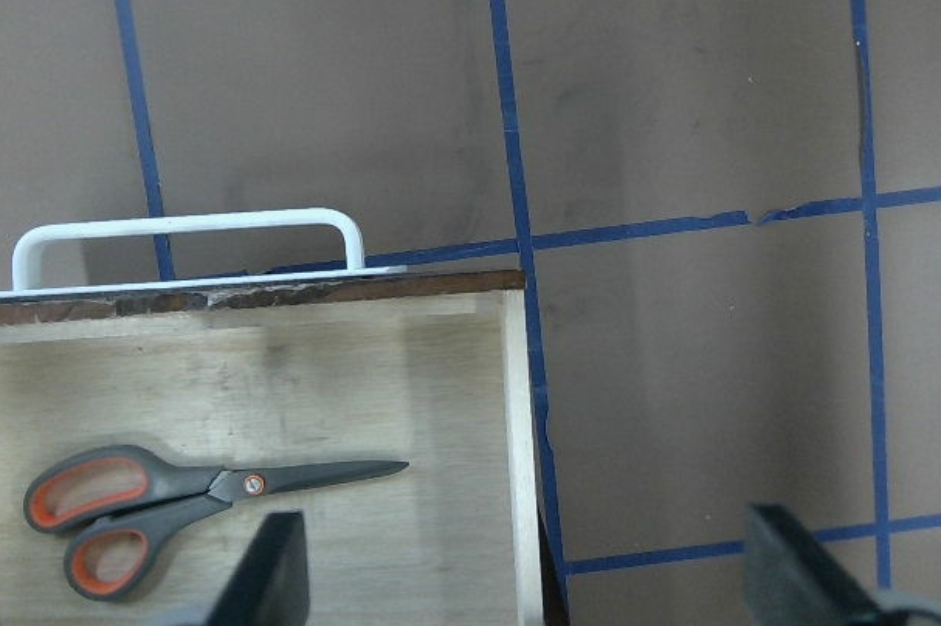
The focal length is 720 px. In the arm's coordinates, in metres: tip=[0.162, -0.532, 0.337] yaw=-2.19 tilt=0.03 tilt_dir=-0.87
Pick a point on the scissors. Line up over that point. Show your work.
Scissors: at (103, 484)
Where the gripper would land: (487, 340)
Gap right in the image ≈ -0.204 m
Gap up in the image ≈ -0.070 m
Image right, in the arm's axes = (cos(yaw), sin(yaw)) = (cos(-2.19), sin(-2.19)) = (-0.580, -0.814)
Image up, in the arm's axes = (-sin(yaw), cos(yaw)) = (0.814, -0.580)
Move = gap right × image right + gap up × image up = -0.204 × (-0.580, -0.814) + (-0.070) × (0.814, -0.580) = (0.061, 0.207) m
New position = tip + move = (0.162, -0.532) + (0.061, 0.207) = (0.223, -0.325) m
Length of the move = √(0.061² + 0.207²) = 0.216 m
Lined up before moving (within 0.02 m)? 0.216 ≥ 0.02, so no
